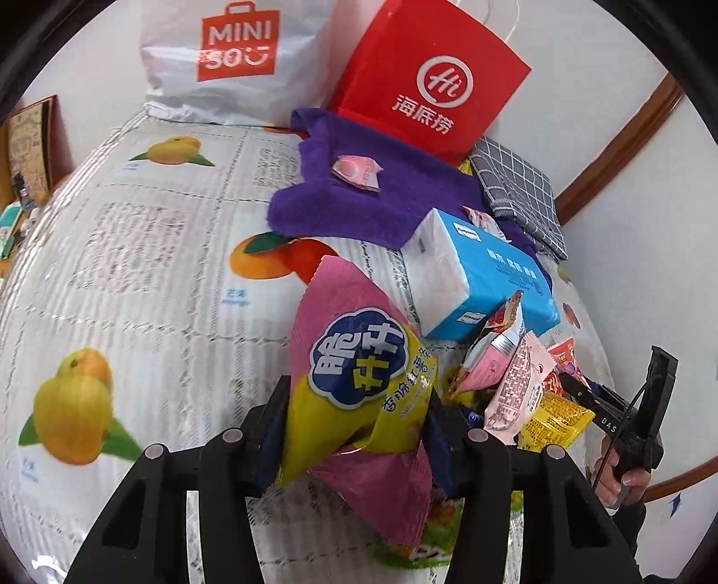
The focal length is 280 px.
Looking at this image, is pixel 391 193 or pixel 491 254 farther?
pixel 391 193

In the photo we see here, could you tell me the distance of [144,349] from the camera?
11.4 cm

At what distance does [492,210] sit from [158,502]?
49.1 cm

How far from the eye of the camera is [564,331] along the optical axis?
346 millimetres

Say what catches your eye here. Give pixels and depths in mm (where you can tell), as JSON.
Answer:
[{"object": "pink-and-yellow snack bag", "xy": [354, 364], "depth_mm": 89}, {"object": "purple towel", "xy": [359, 197], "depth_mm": 199}, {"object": "grey checked cloth", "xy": [521, 189], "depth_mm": 482}, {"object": "red paper bag", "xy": [430, 80], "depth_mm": 265}, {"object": "bench", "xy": [148, 278], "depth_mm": 133}, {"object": "white shopping bag", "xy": [233, 58]}]

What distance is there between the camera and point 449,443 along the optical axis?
73 millimetres

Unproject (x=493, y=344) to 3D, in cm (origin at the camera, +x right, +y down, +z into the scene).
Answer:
(8.5, 2.0, 15.3)

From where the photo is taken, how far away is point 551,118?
0.383m

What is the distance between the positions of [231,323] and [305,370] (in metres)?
0.075

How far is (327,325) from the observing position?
104 millimetres

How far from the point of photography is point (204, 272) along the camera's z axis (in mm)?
153

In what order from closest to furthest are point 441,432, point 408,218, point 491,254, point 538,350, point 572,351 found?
point 441,432 → point 538,350 → point 491,254 → point 408,218 → point 572,351

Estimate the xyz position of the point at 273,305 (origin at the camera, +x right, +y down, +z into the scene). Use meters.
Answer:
(-0.048, -0.004, 0.163)

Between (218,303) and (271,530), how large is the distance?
0.127 meters

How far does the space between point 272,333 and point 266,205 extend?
11.4cm

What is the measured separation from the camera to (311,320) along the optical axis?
0.356 feet

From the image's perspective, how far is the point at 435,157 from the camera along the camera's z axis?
368mm

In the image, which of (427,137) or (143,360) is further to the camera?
(427,137)
